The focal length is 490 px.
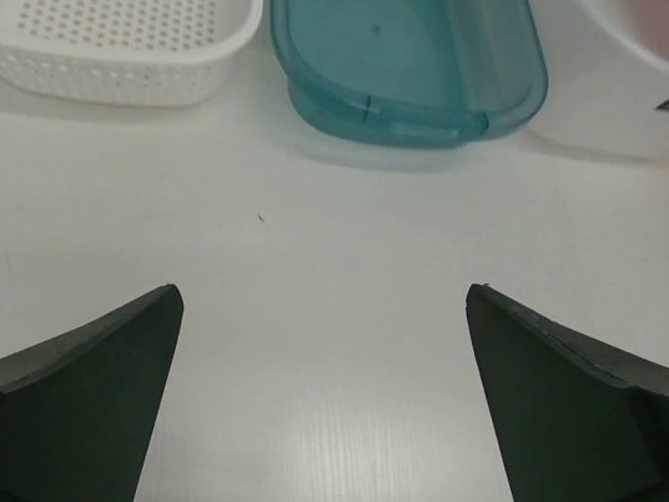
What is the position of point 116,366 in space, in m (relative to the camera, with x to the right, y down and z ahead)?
(-0.048, 0.025, 0.105)

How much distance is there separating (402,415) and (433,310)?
0.090 metres

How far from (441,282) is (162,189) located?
0.245m

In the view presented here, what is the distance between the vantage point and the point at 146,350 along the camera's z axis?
0.400ft

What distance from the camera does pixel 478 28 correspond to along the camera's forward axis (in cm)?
54.4

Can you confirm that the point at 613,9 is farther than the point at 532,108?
Yes

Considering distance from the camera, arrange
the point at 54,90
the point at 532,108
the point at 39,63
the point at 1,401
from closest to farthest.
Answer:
1. the point at 1,401
2. the point at 39,63
3. the point at 54,90
4. the point at 532,108

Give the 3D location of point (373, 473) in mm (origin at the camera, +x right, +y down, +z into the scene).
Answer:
(26, 159, 350)

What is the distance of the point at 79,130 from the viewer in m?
0.393

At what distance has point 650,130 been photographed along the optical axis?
486mm

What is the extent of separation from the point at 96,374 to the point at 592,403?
0.091m

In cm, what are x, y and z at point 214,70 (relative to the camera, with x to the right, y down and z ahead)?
(-9.6, -13.9, 37.5)

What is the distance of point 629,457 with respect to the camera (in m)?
0.071

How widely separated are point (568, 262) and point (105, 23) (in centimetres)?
48.9

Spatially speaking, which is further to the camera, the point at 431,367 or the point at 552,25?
the point at 552,25

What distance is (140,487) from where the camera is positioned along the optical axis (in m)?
0.312

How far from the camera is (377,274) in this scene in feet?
1.348

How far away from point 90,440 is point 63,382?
17 millimetres

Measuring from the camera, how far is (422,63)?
529mm

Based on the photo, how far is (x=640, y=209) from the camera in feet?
1.724

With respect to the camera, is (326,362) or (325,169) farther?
(325,169)

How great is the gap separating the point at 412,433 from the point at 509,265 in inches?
7.05

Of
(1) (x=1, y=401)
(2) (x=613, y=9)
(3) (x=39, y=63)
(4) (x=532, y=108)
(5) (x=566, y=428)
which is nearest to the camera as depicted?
(1) (x=1, y=401)
